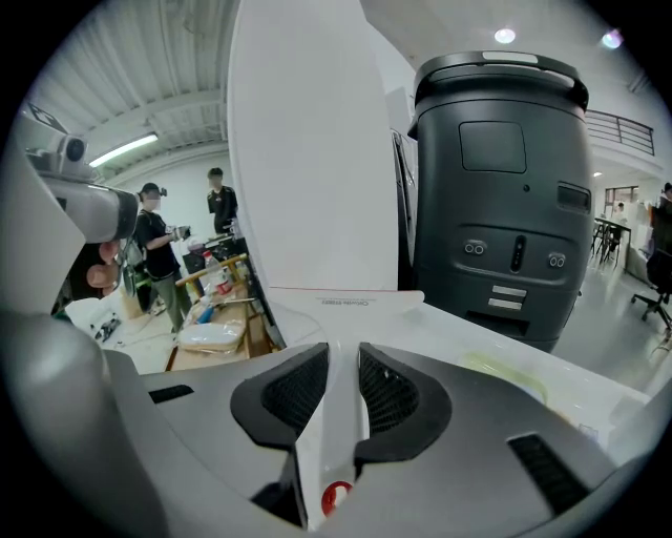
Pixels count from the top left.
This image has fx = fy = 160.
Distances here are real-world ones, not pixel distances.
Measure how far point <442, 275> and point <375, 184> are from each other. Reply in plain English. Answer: distance from point <442, 275> to point <375, 184> is roughly 13.9 in
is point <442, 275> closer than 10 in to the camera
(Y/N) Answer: N.
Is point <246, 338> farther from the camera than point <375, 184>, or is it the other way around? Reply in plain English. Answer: Of point <246, 338> and point <375, 184>, the camera is farther from point <246, 338>.
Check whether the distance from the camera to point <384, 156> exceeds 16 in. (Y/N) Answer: N.
